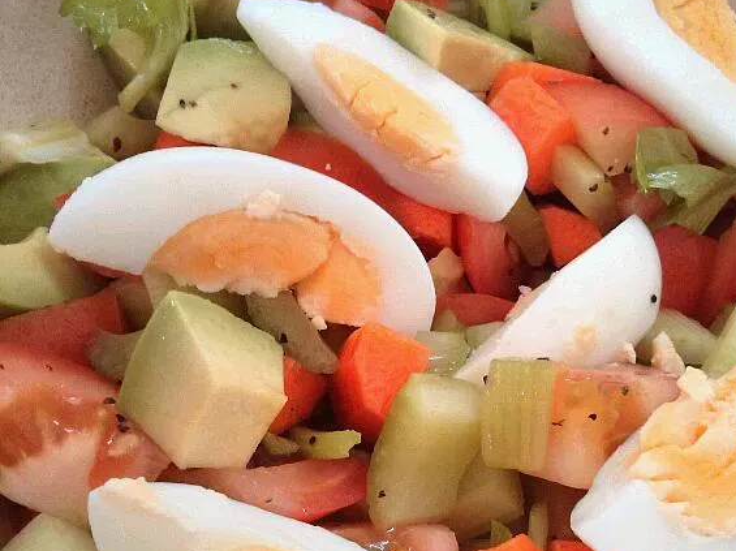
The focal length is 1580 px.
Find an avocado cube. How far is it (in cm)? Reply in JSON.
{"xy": [203, 383], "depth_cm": 17.0}
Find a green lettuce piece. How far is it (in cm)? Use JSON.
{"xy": [141, 5], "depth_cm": 20.1}
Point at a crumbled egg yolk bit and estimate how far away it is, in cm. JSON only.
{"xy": [723, 446], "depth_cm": 17.4}
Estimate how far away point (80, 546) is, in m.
0.174
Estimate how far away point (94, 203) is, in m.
0.179
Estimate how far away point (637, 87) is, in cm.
21.2
